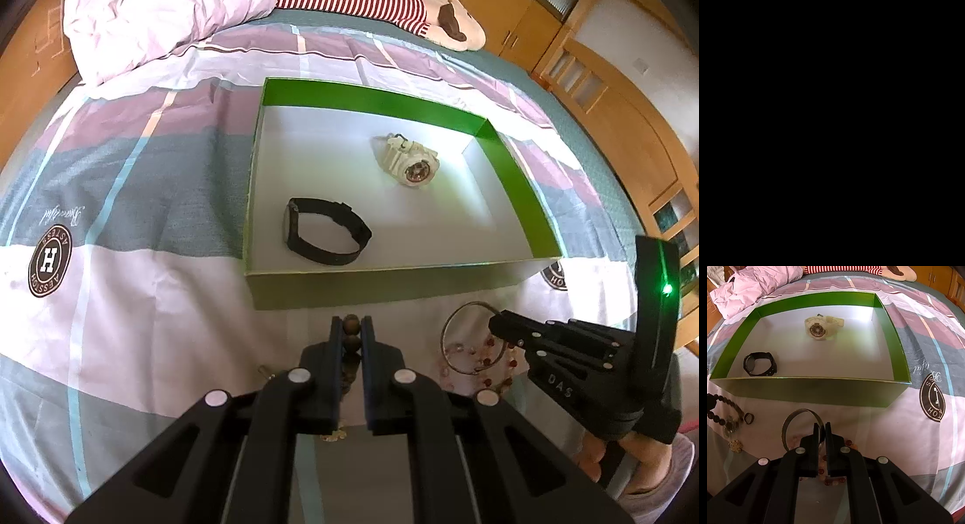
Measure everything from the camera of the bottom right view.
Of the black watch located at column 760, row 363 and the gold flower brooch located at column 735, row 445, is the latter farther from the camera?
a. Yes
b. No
b.
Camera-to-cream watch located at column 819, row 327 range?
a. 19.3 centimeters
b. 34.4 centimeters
a.
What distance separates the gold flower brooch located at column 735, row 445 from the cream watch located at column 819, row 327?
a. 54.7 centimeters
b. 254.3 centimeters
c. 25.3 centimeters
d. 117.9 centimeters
c.
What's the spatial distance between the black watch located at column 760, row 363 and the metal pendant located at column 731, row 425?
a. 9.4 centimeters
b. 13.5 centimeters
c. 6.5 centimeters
b.
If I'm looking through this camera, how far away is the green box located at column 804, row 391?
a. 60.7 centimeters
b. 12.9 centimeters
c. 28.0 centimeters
b.
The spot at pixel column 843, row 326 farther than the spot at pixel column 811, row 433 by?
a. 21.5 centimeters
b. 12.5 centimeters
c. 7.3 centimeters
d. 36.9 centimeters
c.
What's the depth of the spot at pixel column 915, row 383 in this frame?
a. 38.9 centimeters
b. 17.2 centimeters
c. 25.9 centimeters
b.
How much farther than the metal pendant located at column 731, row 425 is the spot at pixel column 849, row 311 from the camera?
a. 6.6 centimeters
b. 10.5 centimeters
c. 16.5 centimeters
a.
